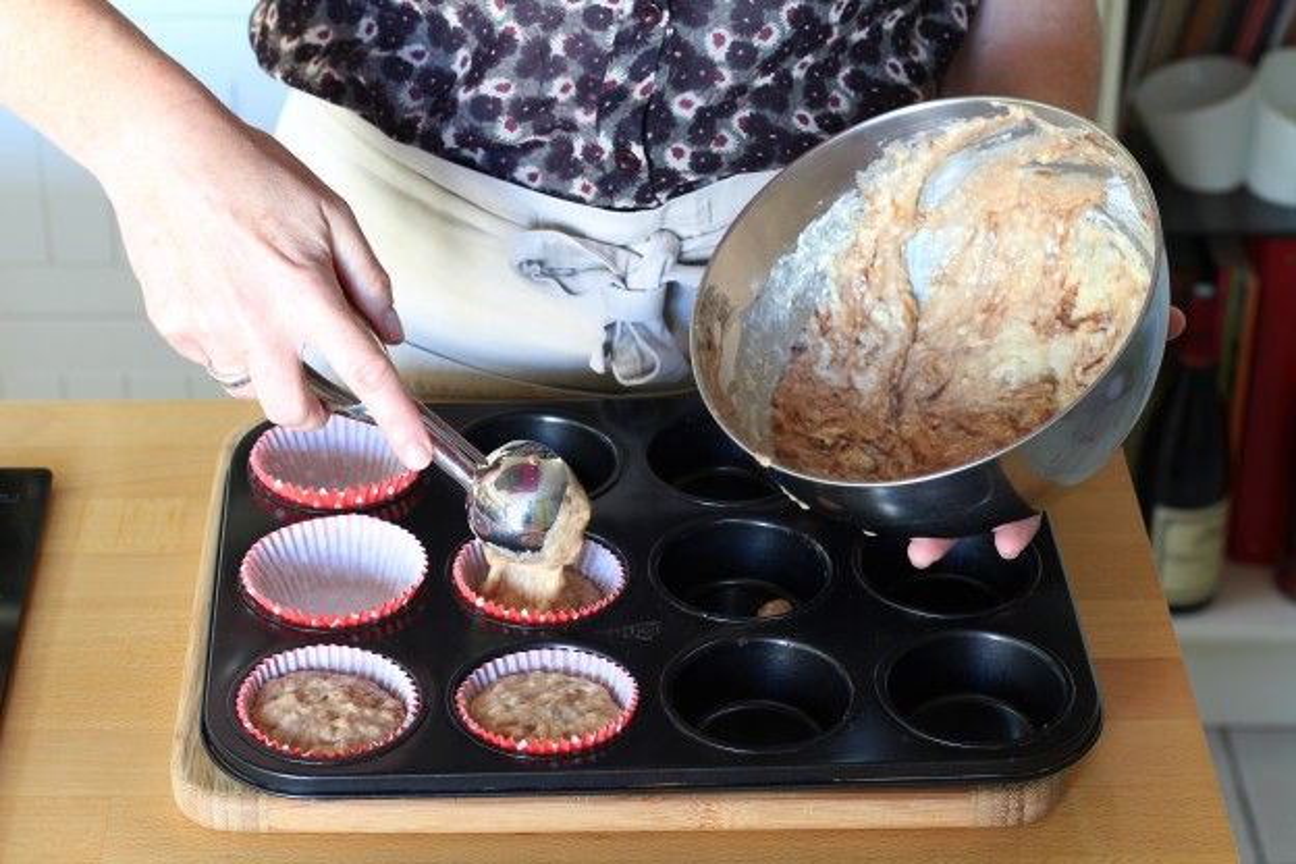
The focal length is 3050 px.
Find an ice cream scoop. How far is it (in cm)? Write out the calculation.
Position in the image: (487, 480)
Opposite edges: (306, 372), (582, 528)
Size in pixels = √((582 - 306)² + (528 - 372)²) = 317 px
Physical size ≈ 12.9 cm
Depth = focal length · physical size / size in pixels = 3050 · 12.9 / 317 = 124.1 cm
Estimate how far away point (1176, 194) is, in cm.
185.9
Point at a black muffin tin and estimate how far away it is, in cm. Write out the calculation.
Position in the image: (700, 634)
Opposite edges: (214, 603), (1087, 659)
Size in pixels = √((1087 - 214)² + (659 - 603)²) = 875 px
Physical size ≈ 35.7 cm
Depth = focal length · physical size / size in pixels = 3050 · 35.7 / 875 = 124.4 cm
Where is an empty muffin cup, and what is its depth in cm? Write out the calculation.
Position in the image: (975, 690)
Opposite edges: (879, 686), (1072, 692)
Size in pixels = √((1072 - 879)² + (692 - 686)²) = 193 px
Physical size ≈ 7.9 cm
Depth = focal length · physical size / size in pixels = 3050 · 7.9 / 193 = 124.8 cm
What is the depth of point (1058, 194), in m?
1.27
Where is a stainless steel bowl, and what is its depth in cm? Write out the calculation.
Position in the image: (775, 322)
Opposite edges: (705, 277), (1132, 422)
Size in pixels = √((1132 - 705)² + (422 - 277)²) = 451 px
Physical size ≈ 18.7 cm
Depth = focal length · physical size / size in pixels = 3050 · 18.7 / 451 = 126.5 cm
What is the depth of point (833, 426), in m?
1.29
